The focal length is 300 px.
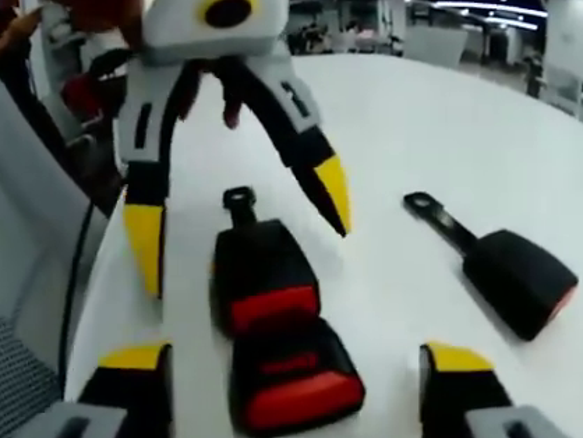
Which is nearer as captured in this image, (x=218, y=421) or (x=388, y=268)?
(x=218, y=421)

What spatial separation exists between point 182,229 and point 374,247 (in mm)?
148

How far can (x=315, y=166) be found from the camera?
0.173 metres

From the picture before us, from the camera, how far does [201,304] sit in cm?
16.5

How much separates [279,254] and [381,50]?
5.397m

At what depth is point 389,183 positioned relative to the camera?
0.871 ft

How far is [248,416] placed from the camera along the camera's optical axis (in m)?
0.091

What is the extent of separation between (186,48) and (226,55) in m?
0.029

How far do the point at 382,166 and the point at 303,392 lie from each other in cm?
24.9

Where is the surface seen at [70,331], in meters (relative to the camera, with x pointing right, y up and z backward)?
(-0.147, -0.075, -0.145)

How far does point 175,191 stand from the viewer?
0.277 m

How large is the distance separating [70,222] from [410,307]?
0.272 metres

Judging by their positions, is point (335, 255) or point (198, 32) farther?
point (335, 255)

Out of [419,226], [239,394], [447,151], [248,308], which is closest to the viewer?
[239,394]

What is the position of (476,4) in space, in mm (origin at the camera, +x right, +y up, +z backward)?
(3540, 4043, -3613)

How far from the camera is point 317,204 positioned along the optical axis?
18.4 cm

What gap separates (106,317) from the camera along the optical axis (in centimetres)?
15.4

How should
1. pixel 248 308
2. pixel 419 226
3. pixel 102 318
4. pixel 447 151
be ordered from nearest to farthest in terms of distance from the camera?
pixel 248 308
pixel 102 318
pixel 419 226
pixel 447 151

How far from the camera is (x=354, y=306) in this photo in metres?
0.159

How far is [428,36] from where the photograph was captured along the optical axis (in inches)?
47.61

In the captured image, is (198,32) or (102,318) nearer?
(198,32)

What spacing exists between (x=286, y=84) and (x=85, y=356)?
0.207 meters

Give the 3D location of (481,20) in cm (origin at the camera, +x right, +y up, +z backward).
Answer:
(364.6, 375.7, -373.6)
